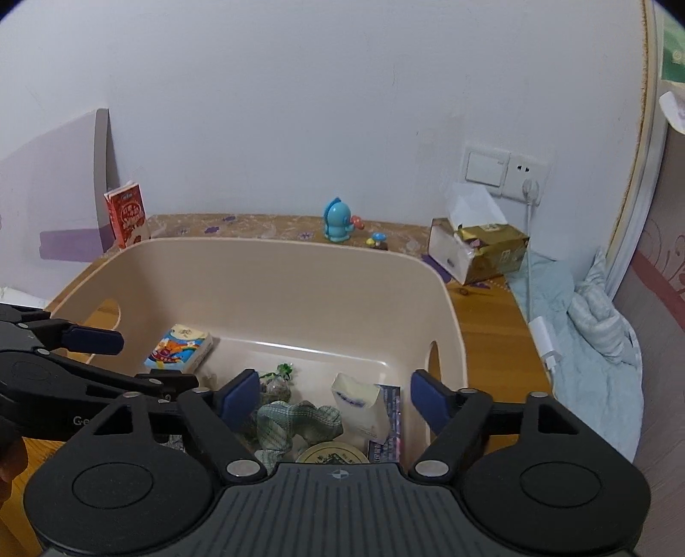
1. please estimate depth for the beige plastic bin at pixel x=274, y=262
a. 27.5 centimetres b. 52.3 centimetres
a.
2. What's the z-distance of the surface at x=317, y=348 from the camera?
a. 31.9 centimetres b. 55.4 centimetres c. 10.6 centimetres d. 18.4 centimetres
a.
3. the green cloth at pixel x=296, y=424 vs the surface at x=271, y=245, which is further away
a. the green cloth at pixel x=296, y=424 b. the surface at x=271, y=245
b.
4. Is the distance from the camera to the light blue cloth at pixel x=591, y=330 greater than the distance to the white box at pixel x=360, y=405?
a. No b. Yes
b.
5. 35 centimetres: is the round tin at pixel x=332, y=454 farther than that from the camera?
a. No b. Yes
a.
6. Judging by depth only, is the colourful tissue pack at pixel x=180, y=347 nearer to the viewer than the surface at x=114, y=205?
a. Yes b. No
a.
